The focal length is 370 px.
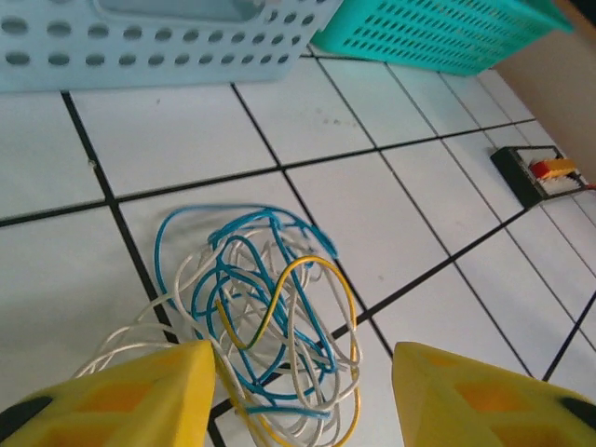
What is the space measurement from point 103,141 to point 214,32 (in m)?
0.079

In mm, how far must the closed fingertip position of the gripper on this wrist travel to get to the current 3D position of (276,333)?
60

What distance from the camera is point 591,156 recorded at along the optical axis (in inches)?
21.62

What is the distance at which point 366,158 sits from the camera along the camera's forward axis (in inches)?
10.83

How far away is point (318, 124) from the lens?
0.267 metres

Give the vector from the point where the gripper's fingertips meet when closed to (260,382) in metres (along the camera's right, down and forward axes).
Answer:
(-0.016, 0.030, 0.057)

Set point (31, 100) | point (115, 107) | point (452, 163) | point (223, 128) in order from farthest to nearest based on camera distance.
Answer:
point (452, 163) → point (223, 128) → point (115, 107) → point (31, 100)

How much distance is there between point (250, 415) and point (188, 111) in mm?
163

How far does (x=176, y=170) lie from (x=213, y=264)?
0.054 m

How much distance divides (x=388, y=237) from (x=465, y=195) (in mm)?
123

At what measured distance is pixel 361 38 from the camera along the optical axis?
311 mm

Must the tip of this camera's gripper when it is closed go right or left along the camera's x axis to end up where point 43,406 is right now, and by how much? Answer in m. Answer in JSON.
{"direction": "left", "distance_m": 0.044}

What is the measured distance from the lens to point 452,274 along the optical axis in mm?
257

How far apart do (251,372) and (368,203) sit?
14.2 cm

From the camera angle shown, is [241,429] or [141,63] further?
[141,63]

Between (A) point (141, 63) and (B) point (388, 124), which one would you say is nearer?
(A) point (141, 63)

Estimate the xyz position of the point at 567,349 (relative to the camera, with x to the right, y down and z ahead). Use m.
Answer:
(0.209, 0.095, 0.280)

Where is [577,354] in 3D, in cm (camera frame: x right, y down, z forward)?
(22.0, 10.0, 28.4)

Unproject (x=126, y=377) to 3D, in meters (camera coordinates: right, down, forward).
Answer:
(-0.033, 0.030, 0.072)

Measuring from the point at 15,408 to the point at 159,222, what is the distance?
0.376ft

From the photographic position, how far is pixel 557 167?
1.302 feet

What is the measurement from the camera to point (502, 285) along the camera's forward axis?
11.08 inches

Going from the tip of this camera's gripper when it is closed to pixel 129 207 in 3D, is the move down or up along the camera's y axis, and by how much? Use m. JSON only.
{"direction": "up", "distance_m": 0.043}

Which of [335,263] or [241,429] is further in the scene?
[335,263]

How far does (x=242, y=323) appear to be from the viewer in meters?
0.165

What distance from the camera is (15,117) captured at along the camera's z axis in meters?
0.161

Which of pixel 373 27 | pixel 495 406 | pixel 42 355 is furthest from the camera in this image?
pixel 373 27
